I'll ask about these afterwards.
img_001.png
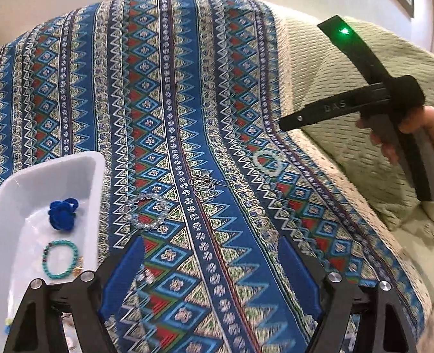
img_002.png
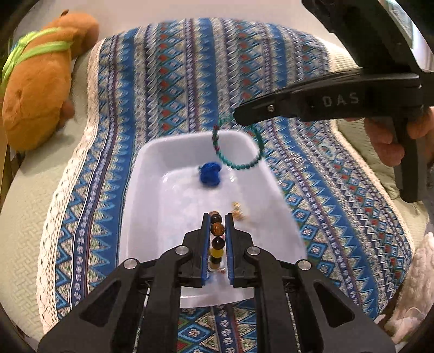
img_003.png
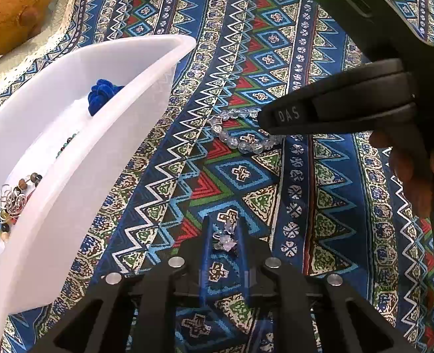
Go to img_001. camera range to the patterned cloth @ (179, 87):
35.1 centimeters
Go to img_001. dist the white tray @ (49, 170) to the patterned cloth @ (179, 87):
27.4 centimeters
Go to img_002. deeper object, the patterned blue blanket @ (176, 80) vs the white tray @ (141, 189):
the patterned blue blanket
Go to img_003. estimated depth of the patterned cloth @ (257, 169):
15.2 centimeters
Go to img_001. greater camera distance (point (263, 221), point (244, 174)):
point (244, 174)
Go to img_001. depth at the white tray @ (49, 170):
21.5 centimeters
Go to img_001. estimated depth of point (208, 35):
32.6 centimeters
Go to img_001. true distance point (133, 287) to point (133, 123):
27.7 centimeters
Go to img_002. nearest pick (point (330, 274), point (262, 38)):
point (330, 274)
